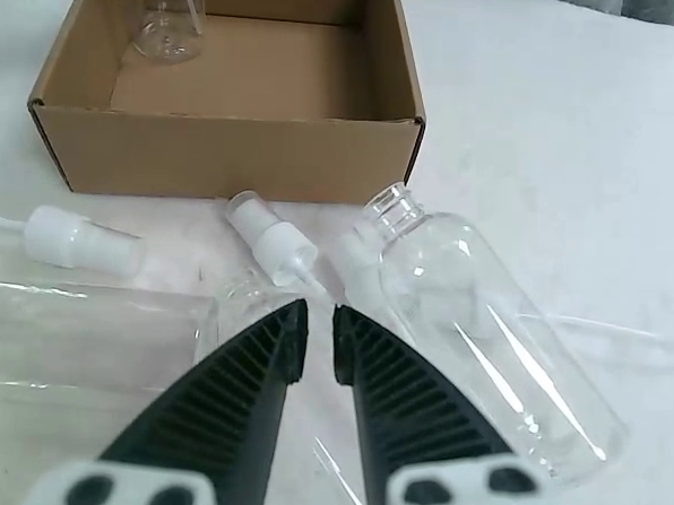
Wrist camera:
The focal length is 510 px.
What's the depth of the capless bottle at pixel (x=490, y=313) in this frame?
around 9.2 inches

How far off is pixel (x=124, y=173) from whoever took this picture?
around 9.0 inches

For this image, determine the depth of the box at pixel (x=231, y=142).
around 8.6 inches

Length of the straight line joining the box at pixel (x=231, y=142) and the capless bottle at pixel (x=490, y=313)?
around 5.4 inches

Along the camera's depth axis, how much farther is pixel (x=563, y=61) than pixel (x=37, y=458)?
around 8.0 inches

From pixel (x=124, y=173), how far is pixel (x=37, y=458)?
around 4.7 inches

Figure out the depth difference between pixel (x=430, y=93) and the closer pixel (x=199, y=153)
around 4.2 inches

